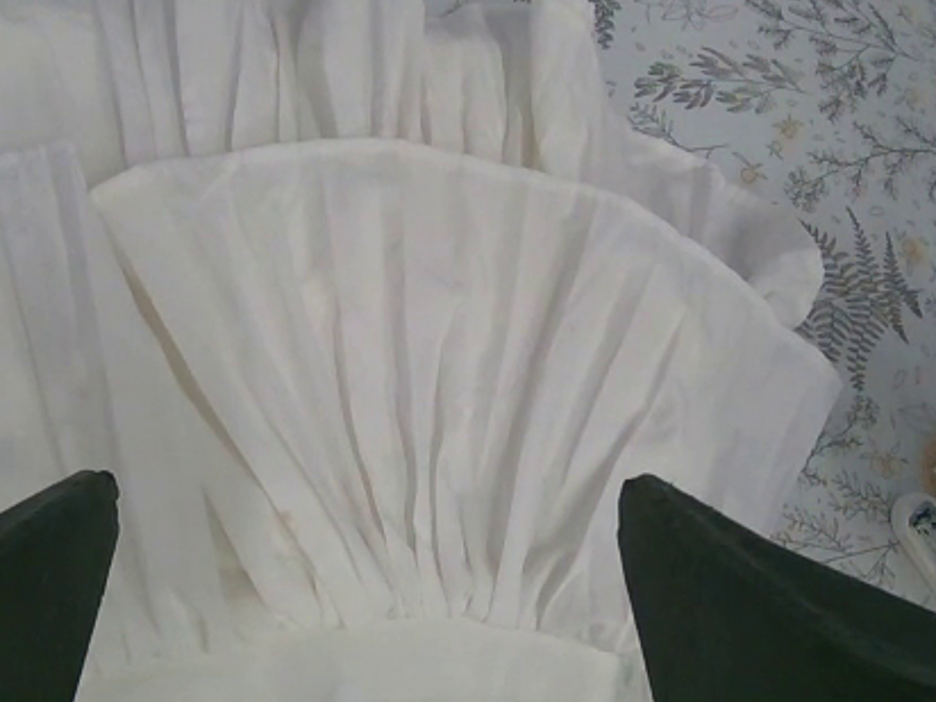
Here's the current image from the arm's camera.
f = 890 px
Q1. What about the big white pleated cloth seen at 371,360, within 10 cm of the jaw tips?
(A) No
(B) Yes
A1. A

